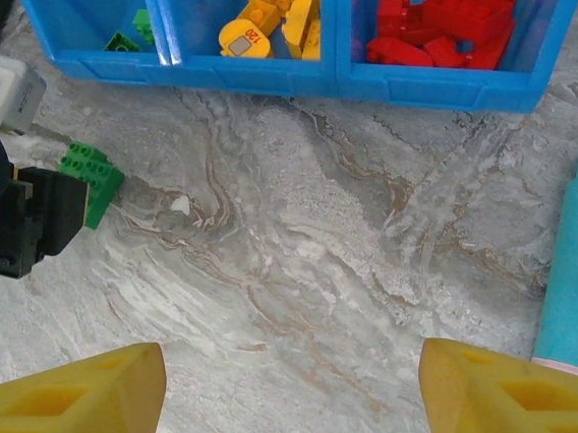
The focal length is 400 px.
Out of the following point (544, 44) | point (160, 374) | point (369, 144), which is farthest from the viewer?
point (369, 144)

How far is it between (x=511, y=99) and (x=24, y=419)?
1.095 ft

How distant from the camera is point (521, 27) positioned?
12.52 inches

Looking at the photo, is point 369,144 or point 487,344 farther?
point 369,144

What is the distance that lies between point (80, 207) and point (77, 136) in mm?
182

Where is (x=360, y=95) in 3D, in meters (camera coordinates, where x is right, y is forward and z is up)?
(0.061, 0.337, 0.104)

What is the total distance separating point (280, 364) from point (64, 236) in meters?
0.187

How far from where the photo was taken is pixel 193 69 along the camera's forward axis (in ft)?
1.179

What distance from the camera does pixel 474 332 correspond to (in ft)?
0.948

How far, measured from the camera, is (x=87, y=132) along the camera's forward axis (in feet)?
1.430

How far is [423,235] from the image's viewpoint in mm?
319

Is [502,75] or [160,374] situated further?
[502,75]

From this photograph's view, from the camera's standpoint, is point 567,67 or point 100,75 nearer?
point 567,67

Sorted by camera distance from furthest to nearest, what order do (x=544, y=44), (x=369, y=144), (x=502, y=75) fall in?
(x=369, y=144), (x=502, y=75), (x=544, y=44)

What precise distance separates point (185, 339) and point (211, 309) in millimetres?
33

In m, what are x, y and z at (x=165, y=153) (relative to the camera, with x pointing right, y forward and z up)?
(-0.126, 0.402, 0.064)

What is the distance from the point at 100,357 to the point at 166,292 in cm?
28.3

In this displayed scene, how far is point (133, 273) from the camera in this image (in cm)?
36.7

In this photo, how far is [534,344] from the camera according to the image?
0.911 feet

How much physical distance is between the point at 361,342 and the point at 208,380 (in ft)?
0.418

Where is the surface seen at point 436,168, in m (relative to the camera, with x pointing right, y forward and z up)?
(0.124, 0.334, 0.041)

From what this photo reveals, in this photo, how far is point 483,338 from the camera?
0.940 feet

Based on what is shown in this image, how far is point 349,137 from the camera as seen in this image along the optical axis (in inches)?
14.23
